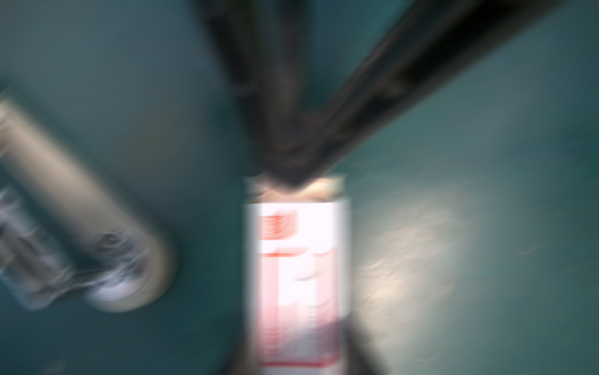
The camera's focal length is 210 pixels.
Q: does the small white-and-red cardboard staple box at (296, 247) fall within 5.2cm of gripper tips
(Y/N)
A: Y.
